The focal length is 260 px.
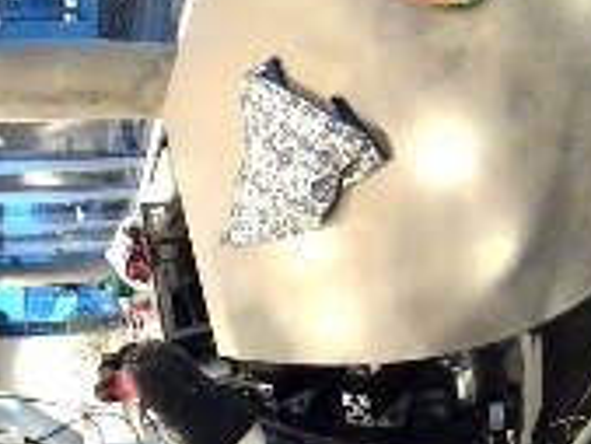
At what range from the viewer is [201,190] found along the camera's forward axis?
712 millimetres

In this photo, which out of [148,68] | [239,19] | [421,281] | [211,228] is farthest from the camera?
[148,68]

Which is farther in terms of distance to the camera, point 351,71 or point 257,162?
point 257,162

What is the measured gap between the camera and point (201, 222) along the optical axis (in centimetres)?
73.9

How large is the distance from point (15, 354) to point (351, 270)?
7323mm

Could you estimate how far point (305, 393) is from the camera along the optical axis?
1.865ft

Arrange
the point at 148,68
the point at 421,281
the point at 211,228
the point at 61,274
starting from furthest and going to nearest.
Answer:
the point at 61,274, the point at 148,68, the point at 211,228, the point at 421,281

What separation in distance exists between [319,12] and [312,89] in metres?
0.113

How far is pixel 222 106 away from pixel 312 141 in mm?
337

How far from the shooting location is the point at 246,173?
504 mm

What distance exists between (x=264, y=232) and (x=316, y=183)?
0.161 metres

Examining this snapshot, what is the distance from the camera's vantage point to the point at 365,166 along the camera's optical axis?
12.12 inches

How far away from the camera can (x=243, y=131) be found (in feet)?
1.662

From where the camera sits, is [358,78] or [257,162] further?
[257,162]

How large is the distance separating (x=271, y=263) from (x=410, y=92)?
355 millimetres

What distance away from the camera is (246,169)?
0.505m

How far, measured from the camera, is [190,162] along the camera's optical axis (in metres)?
0.746

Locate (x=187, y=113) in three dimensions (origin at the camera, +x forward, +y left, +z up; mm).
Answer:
(729, 320, 335)

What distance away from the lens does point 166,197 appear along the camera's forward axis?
7.120 ft

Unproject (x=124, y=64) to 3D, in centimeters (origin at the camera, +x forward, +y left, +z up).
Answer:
(124.9, 103.3, 100.4)

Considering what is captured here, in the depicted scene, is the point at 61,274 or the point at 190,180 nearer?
the point at 190,180

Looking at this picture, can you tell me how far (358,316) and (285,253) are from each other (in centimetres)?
16.3

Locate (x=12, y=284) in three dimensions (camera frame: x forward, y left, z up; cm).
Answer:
(359.8, 580.4, -181.1)
